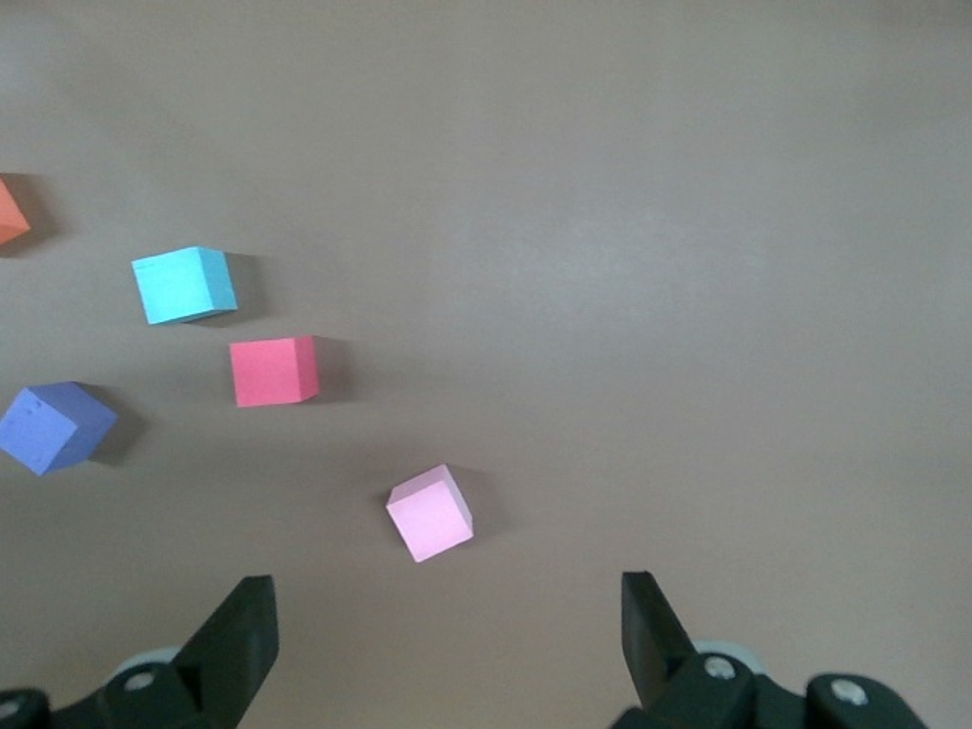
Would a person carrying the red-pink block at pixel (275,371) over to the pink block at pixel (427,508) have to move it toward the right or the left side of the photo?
Right.

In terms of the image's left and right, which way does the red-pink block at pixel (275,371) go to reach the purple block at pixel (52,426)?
Left.

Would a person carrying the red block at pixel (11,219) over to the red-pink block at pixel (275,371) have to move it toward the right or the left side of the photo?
Right.

